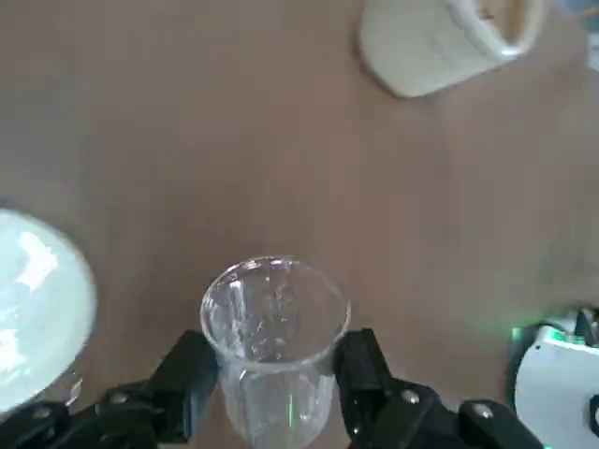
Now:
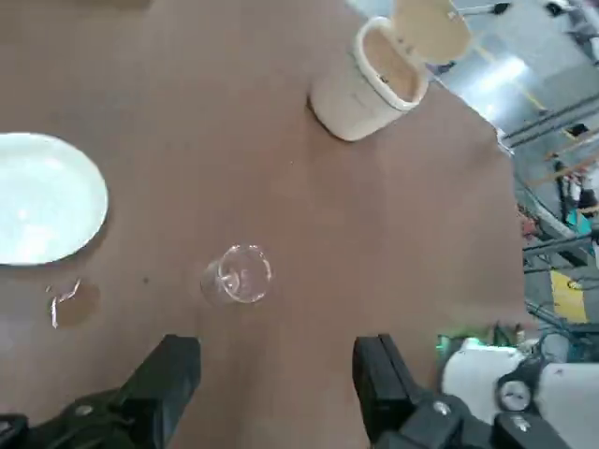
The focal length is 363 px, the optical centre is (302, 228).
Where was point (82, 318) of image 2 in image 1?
hidden
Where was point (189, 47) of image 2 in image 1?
out of view
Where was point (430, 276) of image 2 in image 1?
[504, 258]
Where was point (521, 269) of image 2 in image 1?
out of view
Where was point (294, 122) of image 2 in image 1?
[338, 79]
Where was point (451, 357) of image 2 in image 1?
[524, 350]
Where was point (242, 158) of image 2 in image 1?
[273, 150]
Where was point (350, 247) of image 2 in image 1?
[414, 244]
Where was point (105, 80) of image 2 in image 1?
[59, 65]
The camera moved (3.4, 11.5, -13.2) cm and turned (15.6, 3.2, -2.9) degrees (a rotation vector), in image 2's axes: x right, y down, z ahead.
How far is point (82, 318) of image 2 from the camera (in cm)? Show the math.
Same point in image 1: hidden, so can't triangulate
Depth by eye ~ 34.7 cm
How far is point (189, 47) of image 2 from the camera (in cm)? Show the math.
Same point in image 1: out of view, so can't triangulate
Depth by eye ~ 49.0 cm
